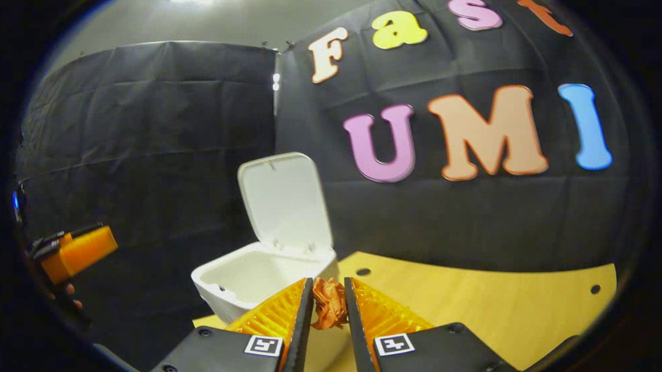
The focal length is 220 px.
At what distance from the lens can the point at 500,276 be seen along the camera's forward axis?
50.6cm

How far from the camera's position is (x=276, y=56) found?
1324 millimetres

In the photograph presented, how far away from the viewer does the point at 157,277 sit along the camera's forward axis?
858 mm

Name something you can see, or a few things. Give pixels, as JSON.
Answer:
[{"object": "white garbage bin", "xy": [246, 282]}, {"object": "crumpled paper", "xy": [328, 303]}]

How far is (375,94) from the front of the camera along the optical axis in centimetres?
87.2

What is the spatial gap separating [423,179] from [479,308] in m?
0.558

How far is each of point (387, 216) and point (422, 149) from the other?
35.3cm

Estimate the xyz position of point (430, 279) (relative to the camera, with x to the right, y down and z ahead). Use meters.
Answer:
(0.339, 0.346, 0.622)

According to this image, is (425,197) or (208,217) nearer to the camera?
(425,197)

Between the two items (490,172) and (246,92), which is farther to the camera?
(246,92)

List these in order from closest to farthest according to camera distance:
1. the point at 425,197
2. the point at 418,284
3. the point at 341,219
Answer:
the point at 418,284, the point at 425,197, the point at 341,219

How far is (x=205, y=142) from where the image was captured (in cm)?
107.9

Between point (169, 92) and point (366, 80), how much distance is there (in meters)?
1.086

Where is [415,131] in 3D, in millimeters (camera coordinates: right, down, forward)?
(326, -244, 782)

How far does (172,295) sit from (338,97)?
1.584 m

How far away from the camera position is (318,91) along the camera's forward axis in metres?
1.088

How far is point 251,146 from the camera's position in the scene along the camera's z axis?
49.83 inches

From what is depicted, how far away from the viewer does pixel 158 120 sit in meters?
0.908
